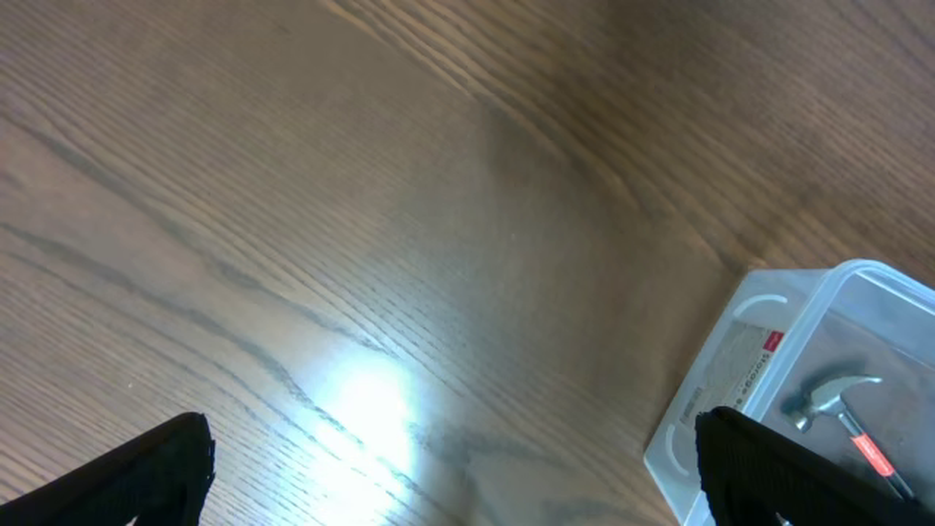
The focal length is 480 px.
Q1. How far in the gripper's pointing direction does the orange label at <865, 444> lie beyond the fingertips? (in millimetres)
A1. Around 174mm

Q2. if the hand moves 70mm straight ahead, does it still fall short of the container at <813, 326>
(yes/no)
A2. Yes

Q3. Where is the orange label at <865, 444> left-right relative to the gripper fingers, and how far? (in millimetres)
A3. Right by 282mm

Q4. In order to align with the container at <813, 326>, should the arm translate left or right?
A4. Right

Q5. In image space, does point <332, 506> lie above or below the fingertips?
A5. Below

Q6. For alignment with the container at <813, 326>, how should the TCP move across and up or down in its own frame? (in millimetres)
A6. Right by 178mm, down by 64mm

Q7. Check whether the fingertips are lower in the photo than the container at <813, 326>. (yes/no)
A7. Yes

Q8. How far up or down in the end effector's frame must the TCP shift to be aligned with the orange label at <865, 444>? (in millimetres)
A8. Down by 191mm

